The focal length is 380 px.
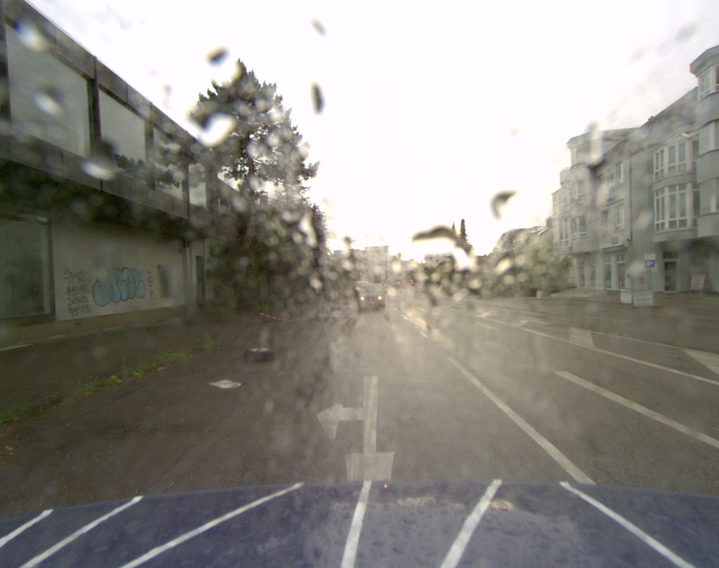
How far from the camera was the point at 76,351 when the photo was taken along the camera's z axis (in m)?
8.99

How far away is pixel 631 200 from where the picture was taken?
2352cm

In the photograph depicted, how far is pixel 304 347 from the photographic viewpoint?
10486 millimetres

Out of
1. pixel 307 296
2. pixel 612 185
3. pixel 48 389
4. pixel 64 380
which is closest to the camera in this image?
pixel 48 389

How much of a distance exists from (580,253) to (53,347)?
1341 inches

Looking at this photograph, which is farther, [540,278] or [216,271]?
[540,278]

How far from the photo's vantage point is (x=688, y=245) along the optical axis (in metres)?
22.3

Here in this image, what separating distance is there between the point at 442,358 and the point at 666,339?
20.2 ft

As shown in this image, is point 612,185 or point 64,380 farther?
point 612,185

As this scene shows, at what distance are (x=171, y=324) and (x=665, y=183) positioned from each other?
86.1 ft

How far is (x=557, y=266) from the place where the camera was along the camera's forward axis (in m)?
38.5

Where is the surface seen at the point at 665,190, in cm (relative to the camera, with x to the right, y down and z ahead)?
(1771, -537, 2170)

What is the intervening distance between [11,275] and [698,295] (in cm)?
3066

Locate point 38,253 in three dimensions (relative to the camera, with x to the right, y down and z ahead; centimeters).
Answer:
(-963, -91, 1180)

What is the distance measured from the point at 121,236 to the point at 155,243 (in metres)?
1.97

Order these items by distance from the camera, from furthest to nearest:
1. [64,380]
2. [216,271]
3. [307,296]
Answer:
[307,296] > [216,271] > [64,380]

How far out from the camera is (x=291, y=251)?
75.4ft

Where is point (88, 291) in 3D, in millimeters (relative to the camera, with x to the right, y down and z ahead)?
(-7942, 234, 11474)

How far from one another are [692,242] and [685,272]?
5.87ft

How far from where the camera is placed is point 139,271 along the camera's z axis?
14001 mm

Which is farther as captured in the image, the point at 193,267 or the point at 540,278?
the point at 540,278

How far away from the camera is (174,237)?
53.5 feet

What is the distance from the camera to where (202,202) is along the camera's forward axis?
58.2 ft
